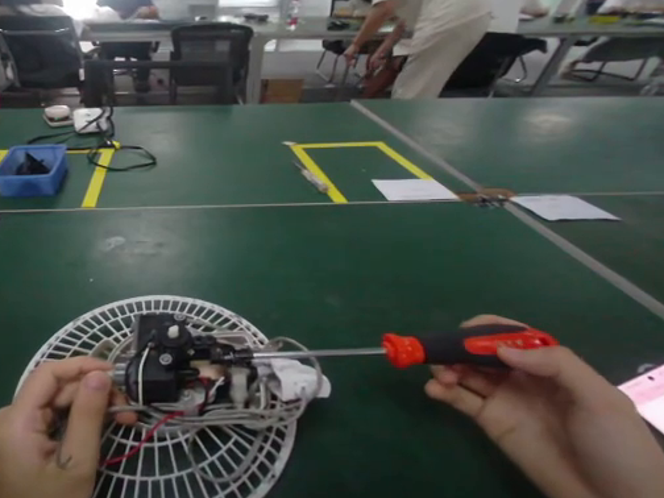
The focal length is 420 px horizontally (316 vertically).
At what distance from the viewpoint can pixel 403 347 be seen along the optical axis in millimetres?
310

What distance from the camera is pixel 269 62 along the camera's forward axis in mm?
4996

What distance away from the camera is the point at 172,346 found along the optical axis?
0.257 m

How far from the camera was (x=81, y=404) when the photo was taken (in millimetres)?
241

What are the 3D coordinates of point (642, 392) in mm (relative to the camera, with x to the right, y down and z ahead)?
(220, 138, 456)

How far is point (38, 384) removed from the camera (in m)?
0.230

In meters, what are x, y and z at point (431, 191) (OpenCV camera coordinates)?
(0.145, -0.124, 0.736)

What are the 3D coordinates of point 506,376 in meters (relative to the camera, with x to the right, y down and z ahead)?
(0.104, 0.108, 0.360)

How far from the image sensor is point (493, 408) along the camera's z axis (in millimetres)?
356

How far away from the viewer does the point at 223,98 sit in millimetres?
1080

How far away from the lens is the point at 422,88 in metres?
2.188

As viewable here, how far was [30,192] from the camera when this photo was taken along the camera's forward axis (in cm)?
51.5
